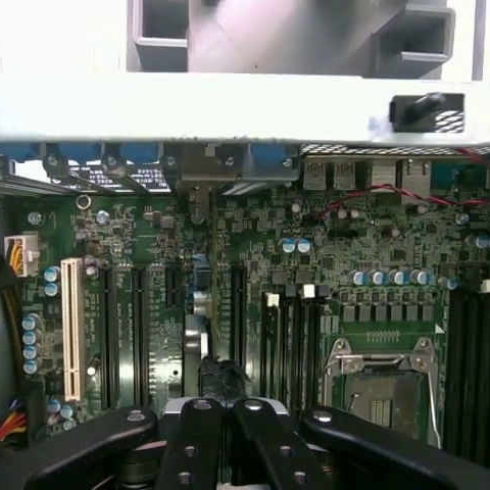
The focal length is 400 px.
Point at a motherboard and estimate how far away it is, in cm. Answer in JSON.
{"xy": [327, 281], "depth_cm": 25.6}
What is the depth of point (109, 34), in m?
0.261
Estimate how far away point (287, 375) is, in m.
0.258
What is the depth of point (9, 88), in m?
0.096
